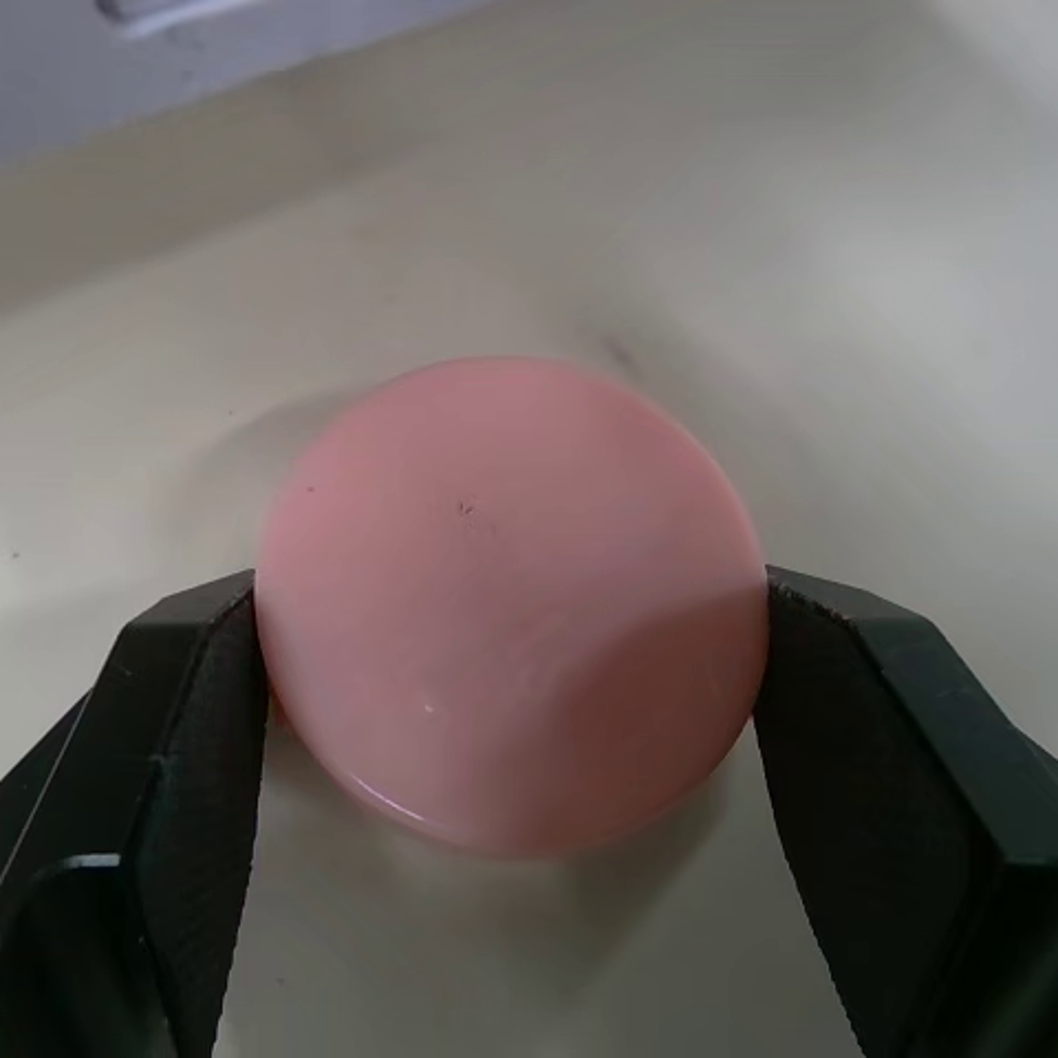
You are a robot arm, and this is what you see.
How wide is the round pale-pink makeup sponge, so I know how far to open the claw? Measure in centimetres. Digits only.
5.3
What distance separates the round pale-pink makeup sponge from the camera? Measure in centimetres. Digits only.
8.8
